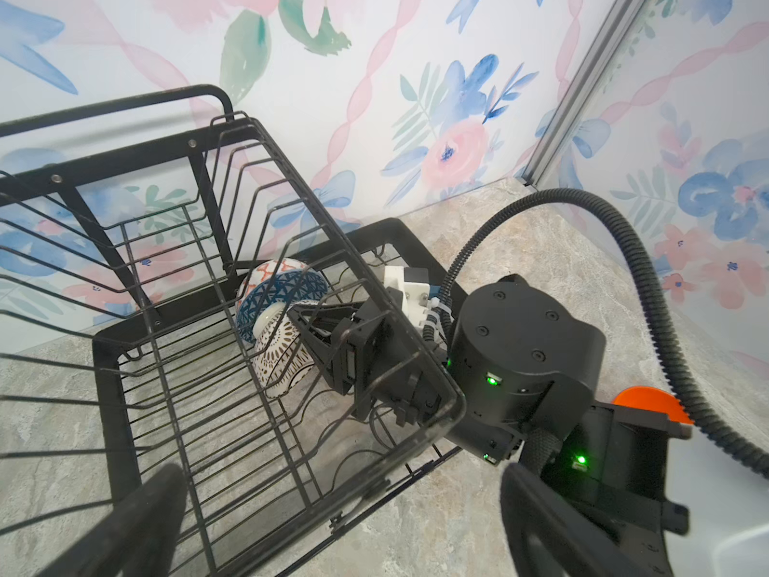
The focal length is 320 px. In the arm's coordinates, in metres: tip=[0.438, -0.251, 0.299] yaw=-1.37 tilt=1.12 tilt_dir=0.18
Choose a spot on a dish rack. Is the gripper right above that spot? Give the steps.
Dish rack: pixel (44, 429)
Spot straight below the gripper: (336, 503)
Offset right in the picture ≈ -0.319 m
Offset up in the picture ≈ 0.098 m
Picture right, in the arm's axes = (cos(yaw), sin(yaw)) = (cos(-1.37), sin(-1.37)) = (0.199, -0.980)
Picture up, in the arm's axes = (-sin(yaw), cos(yaw)) = (0.980, 0.199)
Move = offset right × picture right + offset up × picture up = -0.319 × (0.199, -0.980) + 0.098 × (0.980, 0.199) = (0.033, 0.332) m
Target = tip + move = (0.438, -0.251) + (0.033, 0.332) = (0.471, 0.081) m
Distance to move = √(0.033² + 0.332²) = 0.334 m
Lined up (within 0.02 m)? 0.334 ≥ 0.02, so no
